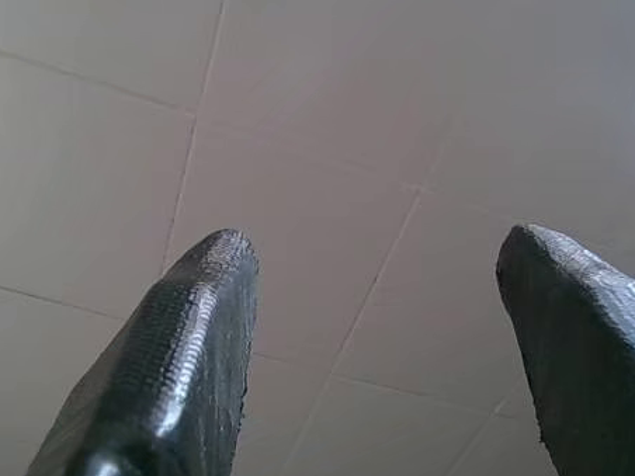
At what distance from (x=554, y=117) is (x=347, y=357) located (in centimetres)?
31.5

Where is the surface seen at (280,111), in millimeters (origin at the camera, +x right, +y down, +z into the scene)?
(-30, -103, 457)

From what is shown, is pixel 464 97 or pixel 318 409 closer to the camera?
pixel 464 97

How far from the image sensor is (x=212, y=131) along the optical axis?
0.472 meters

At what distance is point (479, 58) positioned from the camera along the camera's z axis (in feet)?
1.382

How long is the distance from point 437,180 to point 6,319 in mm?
473

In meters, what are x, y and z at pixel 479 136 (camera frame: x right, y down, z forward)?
(0.132, -0.083, 0.456)

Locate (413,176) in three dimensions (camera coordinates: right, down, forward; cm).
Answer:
(8.2, -5.3, 48.0)

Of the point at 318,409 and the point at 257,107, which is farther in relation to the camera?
the point at 318,409

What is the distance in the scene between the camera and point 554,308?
0.079 m

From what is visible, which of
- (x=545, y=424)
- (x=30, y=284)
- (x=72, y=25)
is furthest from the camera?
(x=30, y=284)

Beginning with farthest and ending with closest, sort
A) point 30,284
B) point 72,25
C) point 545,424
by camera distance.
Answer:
point 30,284, point 72,25, point 545,424

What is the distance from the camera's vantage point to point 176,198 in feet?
1.677

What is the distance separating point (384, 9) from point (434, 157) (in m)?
0.128

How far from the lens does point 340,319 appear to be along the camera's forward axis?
0.573 m

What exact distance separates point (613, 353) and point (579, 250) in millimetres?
23

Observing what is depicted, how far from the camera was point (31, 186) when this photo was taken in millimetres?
519

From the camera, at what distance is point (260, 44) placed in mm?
428

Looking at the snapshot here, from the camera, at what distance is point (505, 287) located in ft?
0.330

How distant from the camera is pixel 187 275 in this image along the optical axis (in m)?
0.078

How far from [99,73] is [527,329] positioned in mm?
445

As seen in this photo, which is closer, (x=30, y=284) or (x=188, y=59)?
(x=188, y=59)

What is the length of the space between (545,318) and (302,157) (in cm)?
40.6
